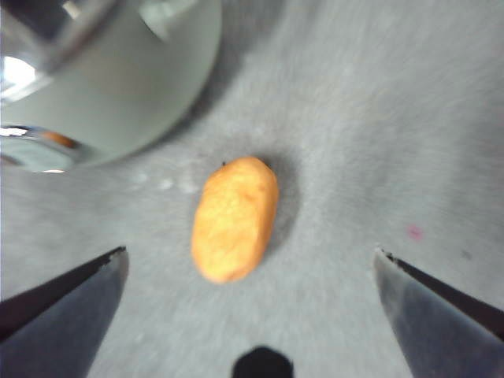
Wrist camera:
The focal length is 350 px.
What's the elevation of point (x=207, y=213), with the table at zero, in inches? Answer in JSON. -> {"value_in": 1.9}
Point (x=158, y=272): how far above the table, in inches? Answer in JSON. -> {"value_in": 0.0}
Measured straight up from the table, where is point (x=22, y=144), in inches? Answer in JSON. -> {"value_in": 4.0}
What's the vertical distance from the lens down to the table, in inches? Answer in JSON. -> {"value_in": 11.0}
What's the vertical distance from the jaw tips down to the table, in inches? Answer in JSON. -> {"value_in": 5.8}
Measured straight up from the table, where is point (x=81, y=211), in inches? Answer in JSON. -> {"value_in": 0.0}
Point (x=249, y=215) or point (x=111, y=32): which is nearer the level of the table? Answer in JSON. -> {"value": "point (x=249, y=215)"}
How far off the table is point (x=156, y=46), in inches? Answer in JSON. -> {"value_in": 3.7}
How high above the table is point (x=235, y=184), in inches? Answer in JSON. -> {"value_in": 1.9}
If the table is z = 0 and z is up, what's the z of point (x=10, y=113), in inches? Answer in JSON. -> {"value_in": 4.9}
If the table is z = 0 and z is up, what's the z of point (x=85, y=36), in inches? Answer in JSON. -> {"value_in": 5.2}
